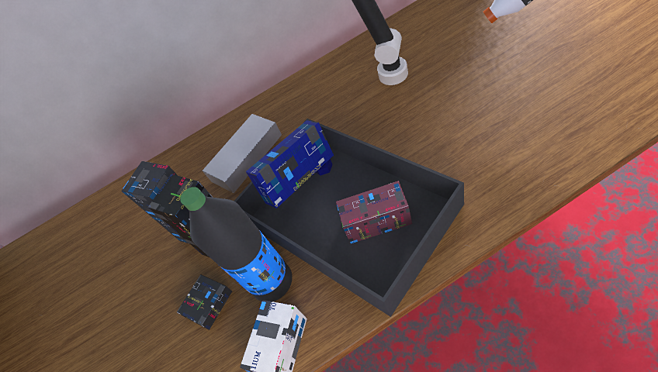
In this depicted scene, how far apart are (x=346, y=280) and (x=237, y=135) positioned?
480 mm

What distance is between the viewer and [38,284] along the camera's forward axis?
1001mm

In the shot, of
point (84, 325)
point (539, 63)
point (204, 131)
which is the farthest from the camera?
point (204, 131)

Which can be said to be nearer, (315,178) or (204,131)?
(315,178)

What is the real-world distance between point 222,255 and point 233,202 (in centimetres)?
8.2

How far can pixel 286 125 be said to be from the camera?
3.552ft

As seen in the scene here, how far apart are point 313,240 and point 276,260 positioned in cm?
12.0

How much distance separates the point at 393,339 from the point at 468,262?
2.914 feet

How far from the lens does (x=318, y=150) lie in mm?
916

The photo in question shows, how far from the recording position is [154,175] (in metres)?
0.800

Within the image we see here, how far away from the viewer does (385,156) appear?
87.1 centimetres

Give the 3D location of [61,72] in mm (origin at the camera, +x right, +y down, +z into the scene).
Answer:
(-618, -263, 999)

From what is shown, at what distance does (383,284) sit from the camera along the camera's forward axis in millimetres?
783

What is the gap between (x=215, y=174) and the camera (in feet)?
3.231

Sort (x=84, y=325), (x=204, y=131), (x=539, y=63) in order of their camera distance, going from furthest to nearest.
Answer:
(x=204, y=131) > (x=539, y=63) > (x=84, y=325)

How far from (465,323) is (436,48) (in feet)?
3.138

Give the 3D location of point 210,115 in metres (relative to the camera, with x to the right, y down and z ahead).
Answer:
(-0.348, -0.209, 1.271)

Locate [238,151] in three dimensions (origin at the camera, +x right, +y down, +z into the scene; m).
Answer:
(-0.211, -0.080, 1.007)

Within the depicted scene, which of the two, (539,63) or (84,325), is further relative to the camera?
(539,63)

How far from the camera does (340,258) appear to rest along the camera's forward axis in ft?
2.737

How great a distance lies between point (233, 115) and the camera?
3.802 ft

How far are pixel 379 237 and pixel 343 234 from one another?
7.3 cm
